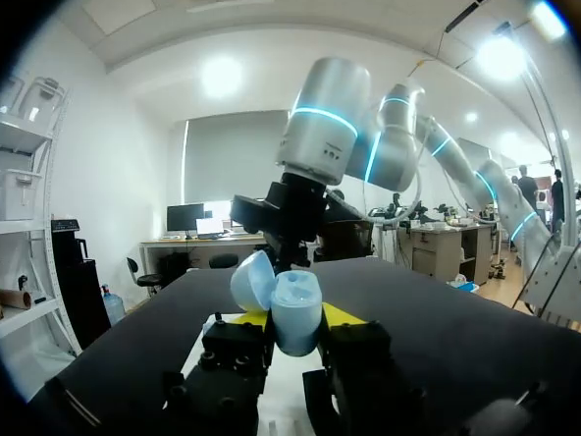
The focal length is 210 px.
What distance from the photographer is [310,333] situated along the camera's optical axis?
0.091 m

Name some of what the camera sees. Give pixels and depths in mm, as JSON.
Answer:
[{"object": "pale blue earbud case", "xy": [295, 315], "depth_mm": 89}]

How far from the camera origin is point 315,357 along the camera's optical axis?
0.628 ft

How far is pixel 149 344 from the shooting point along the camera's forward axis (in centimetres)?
19.9

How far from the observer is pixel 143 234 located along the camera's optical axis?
2.010m

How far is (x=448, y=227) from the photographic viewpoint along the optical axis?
1434 millimetres

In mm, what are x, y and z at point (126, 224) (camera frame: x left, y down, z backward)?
(1773, 47, -1707)

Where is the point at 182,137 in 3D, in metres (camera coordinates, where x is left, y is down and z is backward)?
(1.606, -1.196, -2.599)

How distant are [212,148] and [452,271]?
3155 millimetres

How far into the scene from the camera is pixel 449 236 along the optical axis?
4.644ft

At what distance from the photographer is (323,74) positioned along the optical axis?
223mm

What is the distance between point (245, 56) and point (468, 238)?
9.499 ft

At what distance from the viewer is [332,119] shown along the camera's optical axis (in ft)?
0.742

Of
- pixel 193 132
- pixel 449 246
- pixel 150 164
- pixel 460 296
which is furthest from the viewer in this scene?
pixel 193 132

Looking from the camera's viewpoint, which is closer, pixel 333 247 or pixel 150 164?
pixel 333 247

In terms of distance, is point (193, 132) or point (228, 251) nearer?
point (228, 251)

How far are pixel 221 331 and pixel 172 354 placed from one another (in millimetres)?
210

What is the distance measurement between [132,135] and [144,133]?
24.8 centimetres
